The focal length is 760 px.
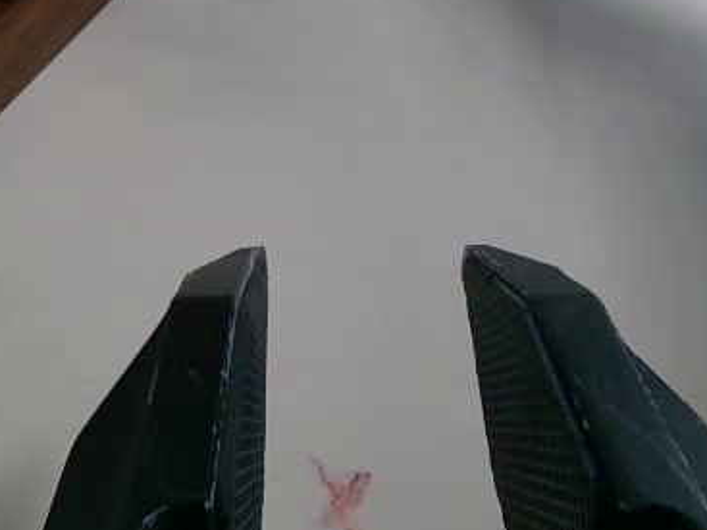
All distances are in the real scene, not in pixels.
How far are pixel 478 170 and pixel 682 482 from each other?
169mm

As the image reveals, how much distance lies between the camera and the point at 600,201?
0.732 ft

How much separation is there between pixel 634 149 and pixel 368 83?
0.087m

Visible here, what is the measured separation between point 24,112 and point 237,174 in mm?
68

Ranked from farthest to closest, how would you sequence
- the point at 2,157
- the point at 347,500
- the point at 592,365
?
the point at 2,157 > the point at 347,500 > the point at 592,365

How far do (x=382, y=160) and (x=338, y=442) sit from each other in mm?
93

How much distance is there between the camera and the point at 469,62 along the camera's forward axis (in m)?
0.265

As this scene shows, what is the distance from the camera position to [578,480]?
0.064m

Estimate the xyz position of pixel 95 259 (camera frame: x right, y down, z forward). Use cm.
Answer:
(-6.2, -0.1, 18.0)

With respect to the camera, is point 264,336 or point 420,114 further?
point 420,114

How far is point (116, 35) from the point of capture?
0.814 ft

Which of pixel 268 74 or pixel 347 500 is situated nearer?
pixel 347 500

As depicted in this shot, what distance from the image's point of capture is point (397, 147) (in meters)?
0.226

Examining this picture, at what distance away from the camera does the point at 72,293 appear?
172 millimetres

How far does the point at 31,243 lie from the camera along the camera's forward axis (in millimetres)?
181

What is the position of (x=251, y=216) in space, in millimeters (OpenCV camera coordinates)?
(-27, -13, 197)

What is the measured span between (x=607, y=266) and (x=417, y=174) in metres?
0.057

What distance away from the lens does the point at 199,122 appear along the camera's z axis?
222 mm

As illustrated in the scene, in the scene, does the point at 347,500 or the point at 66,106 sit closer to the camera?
the point at 347,500

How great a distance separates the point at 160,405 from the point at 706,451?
0.149 feet

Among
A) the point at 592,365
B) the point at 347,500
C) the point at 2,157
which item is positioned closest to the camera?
the point at 592,365

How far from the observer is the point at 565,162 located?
0.765ft

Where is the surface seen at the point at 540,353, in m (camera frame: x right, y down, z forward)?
(0.017, 0.008, 0.072)
